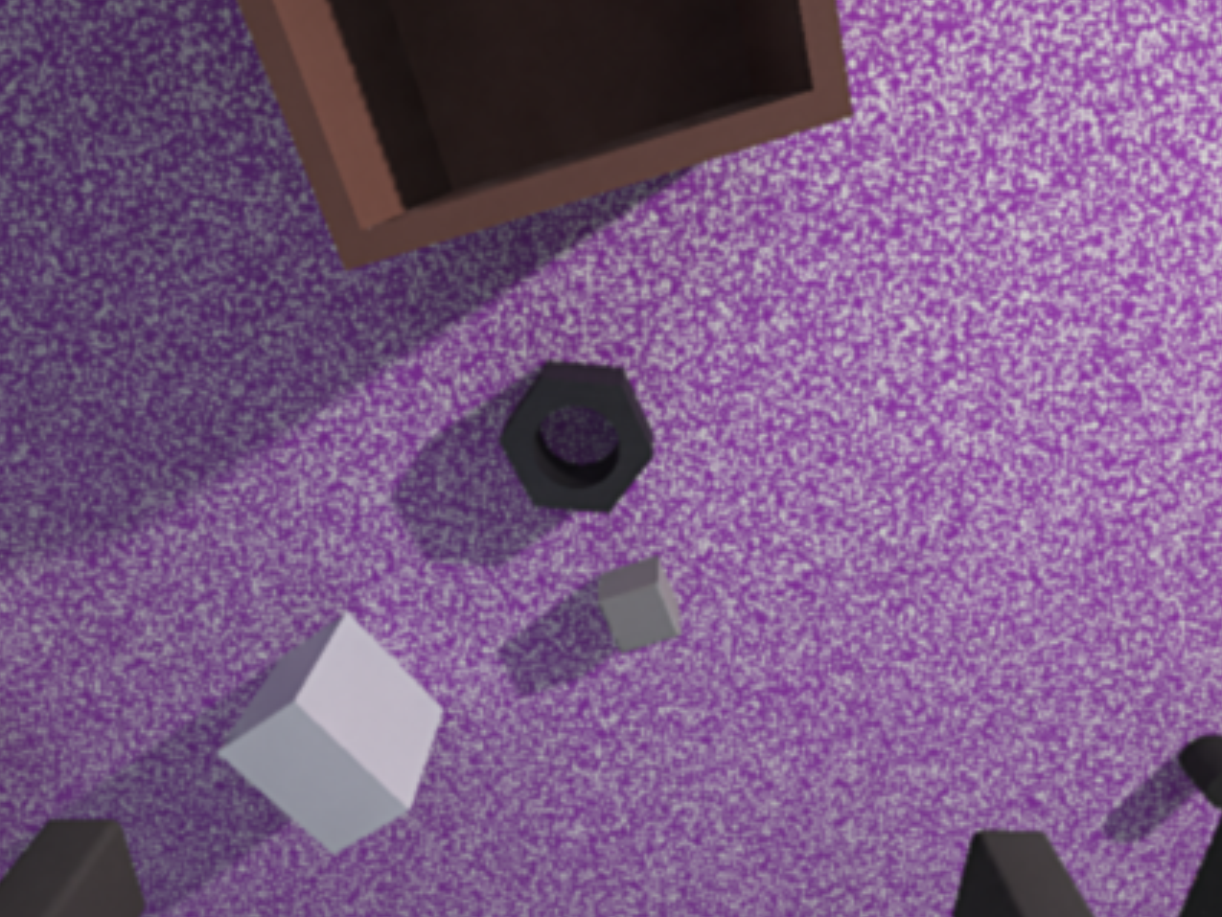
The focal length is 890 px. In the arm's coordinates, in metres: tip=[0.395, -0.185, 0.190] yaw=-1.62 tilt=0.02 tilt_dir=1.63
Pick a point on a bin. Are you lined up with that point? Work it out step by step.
Bin: at (524, 27)
Spot straight below the gripper: (604, 410)
Gap right in the picture: about -0.021 m
Gap up in the picture: about 0.099 m
Picture right, in the arm's axes = (cos(yaw), sin(yaw)) = (cos(-1.62), sin(-1.62)) = (-0.049, -0.999)
Picture up, in the arm's axes = (-sin(yaw), cos(yaw)) = (0.999, -0.049)
Move = gap right * picture right + gap up * picture up = -0.021 * (-0.049, -0.999) + 0.099 * (0.999, -0.049) = (0.100, 0.016) m
Goal = tip + move = (0.395, -0.185) + (0.100, 0.016) = (0.495, -0.169) m
Distance to move = sqrt(0.100^2 + 0.016^2) = 0.101 m
Lined up (within 0.02 m)? 0.101 >= 0.02, so no
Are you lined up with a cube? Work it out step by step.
Cube: at (639, 605)
Spot straight below the gripper: (604, 410)
Gap right in the picture: about 0.013 m
Gap up in the picture: about -0.055 m
Picture right, in the arm's axes = (cos(yaw), sin(yaw)) = (cos(-1.62), sin(-1.62)) = (-0.049, -0.999)
Picture up, in the arm's axes = (-sin(yaw), cos(yaw)) = (0.999, -0.049)
Move = gap right * picture right + gap up * picture up = 0.013 * (-0.049, -0.999) + (-0.055) * (0.999, -0.049) = (-0.056, -0.010) m
Goal = tip + move = (0.395, -0.185) + (-0.056, -0.010) = (0.339, -0.195) m
Distance to move = sqrt((-0.056)^2 + (-0.010)^2) = 0.057 m
Lined up (within 0.02 m)? 0.057 >= 0.02, so no
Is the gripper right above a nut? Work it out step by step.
Nut: at (567, 475)
Spot straight below the gripper: (604, 410)
Gap right in the picture: about -0.010 m
Gap up in the picture: about -0.017 m
Picture right, in the arm's axes = (cos(yaw), sin(yaw)) = (cos(-1.62), sin(-1.62)) = (-0.049, -0.999)
Picture up, in the arm's axes = (-sin(yaw), cos(yaw)) = (0.999, -0.049)
Move = gap right * picture right + gap up * picture up = -0.010 * (-0.049, -0.999) + (-0.017) * (0.999, -0.049) = (-0.016, 0.011) m
Goal = tip + move = (0.395, -0.185) + (-0.016, 0.011) = (0.379, -0.174) m
Distance to move = sqrt((-0.016)^2 + 0.011^2) = 0.019 m
Lined up (within 0.02 m)? 0.019 < 0.02, so yes
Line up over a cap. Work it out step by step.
Cap: at (1220, 771)
Spot straight below the gripper: (604, 410)
Gap right in the picture: about 0.209 m
Gap up in the picture: about -0.116 m
Picture right, in the arm's axes = (cos(yaw), sin(yaw)) = (cos(-1.62), sin(-1.62)) = (-0.049, -0.999)
Picture up, in the arm's axes = (-sin(yaw), cos(yaw)) = (0.999, -0.049)
Move = gap right * picture right + gap up * picture up = 0.209 * (-0.049, -0.999) + (-0.116) * (0.999, -0.049) = (-0.126, -0.203) m
Goal = tip + move = (0.395, -0.185) + (-0.126, -0.203) = (0.269, -0.388) m
Distance to move = sqrt((-0.126)^2 + (-0.203)^2) = 0.239 m
Lined up to begin with (within 0.02 m)? 0.239 >= 0.02, so no
